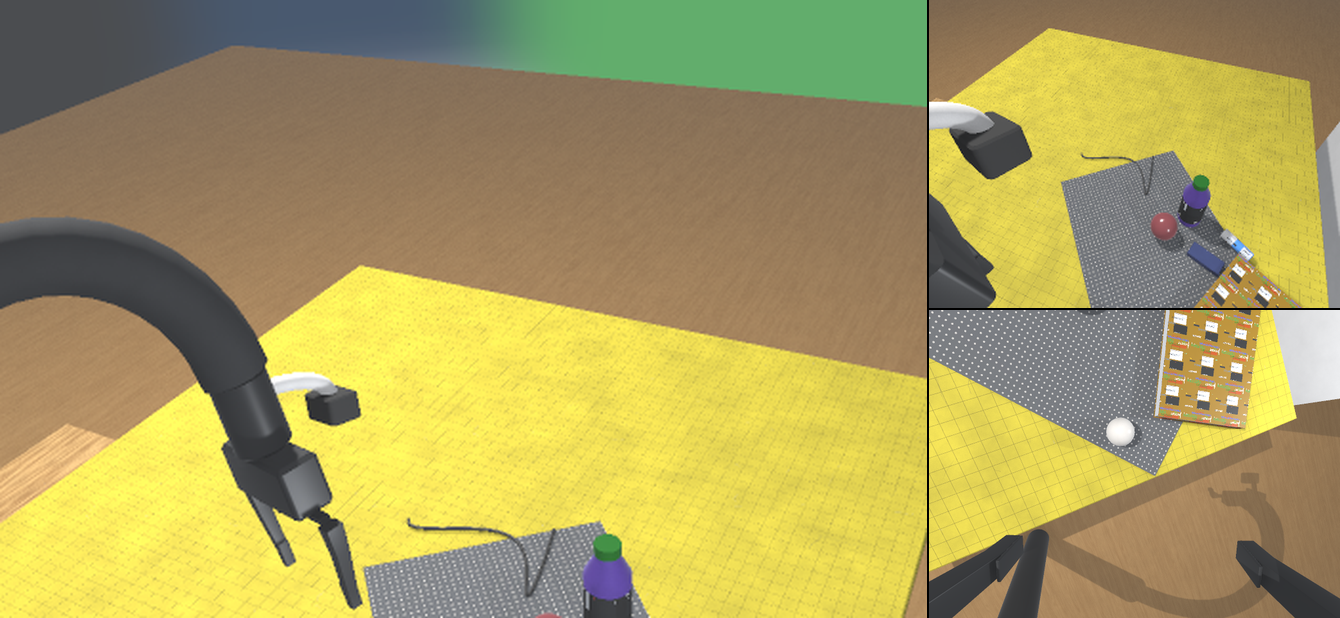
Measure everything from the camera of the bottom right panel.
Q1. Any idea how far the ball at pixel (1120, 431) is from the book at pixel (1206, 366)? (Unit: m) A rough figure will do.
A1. 0.18

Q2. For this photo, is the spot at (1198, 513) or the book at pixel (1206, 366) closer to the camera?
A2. book at pixel (1206, 366)

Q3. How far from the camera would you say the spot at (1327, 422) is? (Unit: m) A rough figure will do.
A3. 1.49

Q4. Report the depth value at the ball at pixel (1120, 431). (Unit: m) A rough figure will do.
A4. 0.38

